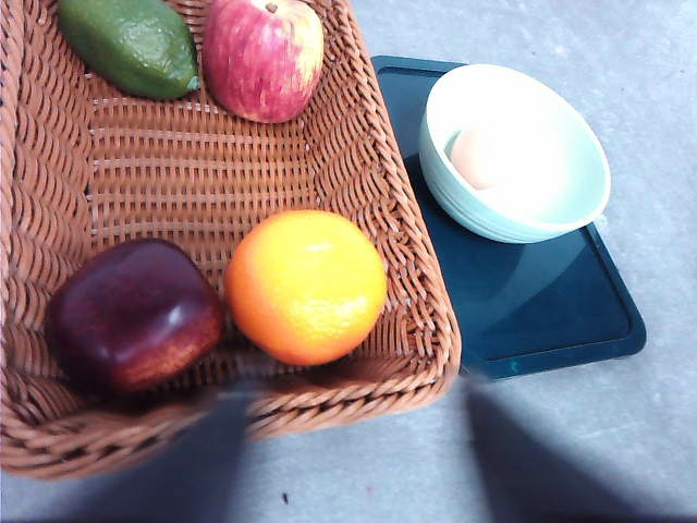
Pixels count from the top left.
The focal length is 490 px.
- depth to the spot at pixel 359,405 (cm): 20.7
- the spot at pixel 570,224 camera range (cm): 30.3
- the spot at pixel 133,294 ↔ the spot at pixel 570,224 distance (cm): 24.4
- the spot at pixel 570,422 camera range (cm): 31.1
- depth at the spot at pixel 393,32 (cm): 44.1
